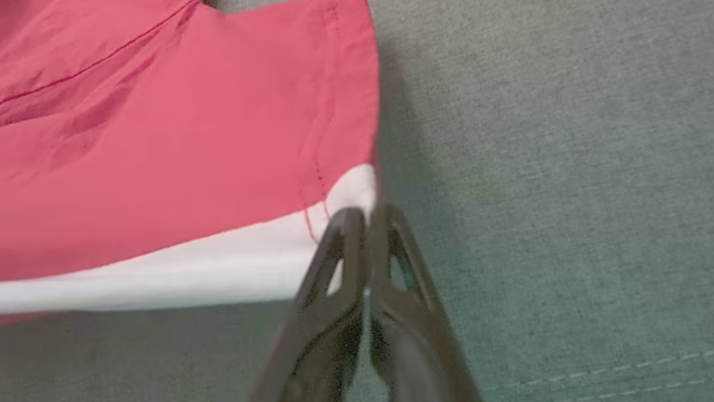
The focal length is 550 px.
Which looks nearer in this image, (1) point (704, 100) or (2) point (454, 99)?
(1) point (704, 100)

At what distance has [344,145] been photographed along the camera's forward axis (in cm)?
17.0

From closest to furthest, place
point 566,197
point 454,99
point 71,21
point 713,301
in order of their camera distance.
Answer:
point 713,301 → point 566,197 → point 454,99 → point 71,21

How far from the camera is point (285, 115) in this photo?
0.642 feet

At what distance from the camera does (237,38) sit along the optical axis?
0.228m

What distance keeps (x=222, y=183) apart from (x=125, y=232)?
3.7 centimetres

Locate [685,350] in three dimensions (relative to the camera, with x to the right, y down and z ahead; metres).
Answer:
(0.091, 0.041, 0.152)

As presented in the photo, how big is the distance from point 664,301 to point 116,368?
0.197 meters

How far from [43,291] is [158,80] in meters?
0.110

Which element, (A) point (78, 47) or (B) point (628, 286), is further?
(A) point (78, 47)

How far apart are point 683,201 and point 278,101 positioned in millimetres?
137

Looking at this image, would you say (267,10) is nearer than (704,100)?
No

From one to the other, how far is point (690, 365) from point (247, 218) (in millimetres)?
135

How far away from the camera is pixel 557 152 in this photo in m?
0.181

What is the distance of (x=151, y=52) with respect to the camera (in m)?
0.255

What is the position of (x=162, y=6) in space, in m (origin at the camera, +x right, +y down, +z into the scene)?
(-0.098, -0.098, 0.271)

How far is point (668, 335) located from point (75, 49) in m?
0.290

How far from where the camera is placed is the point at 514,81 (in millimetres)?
195

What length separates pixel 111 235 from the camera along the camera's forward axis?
18.6 cm

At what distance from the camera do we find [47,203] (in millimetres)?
211

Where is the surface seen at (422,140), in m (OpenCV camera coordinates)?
(0.024, -0.022, 0.199)

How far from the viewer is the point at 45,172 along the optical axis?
233 millimetres

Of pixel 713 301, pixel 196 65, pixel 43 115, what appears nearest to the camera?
pixel 713 301
